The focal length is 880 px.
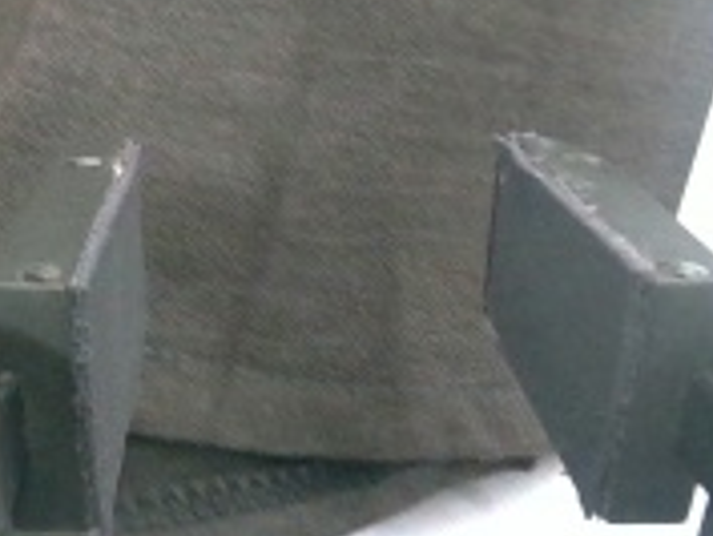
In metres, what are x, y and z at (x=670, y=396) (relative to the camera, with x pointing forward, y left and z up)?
(0.081, -0.027, -0.011)

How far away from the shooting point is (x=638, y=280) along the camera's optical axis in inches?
3.11

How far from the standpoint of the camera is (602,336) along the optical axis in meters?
0.084

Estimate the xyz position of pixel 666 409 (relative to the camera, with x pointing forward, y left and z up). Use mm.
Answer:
(81, -27, -12)

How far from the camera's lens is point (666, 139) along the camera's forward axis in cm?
18.3

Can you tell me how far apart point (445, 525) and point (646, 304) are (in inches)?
4.18

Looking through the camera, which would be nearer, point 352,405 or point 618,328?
point 618,328

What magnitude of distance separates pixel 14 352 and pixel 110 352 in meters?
0.011

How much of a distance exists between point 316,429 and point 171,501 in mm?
32

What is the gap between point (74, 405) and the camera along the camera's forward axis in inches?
2.98

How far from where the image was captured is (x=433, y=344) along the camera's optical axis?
17.1 cm

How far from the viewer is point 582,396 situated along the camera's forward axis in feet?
0.288

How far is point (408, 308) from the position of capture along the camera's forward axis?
6.69 inches

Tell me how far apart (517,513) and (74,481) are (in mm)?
115

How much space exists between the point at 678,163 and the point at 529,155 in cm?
9.2

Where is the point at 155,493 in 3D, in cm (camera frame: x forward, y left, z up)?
(17.1, 4.0, -4.4)

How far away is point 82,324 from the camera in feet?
0.244

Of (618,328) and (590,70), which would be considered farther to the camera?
(590,70)

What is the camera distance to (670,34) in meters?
0.179
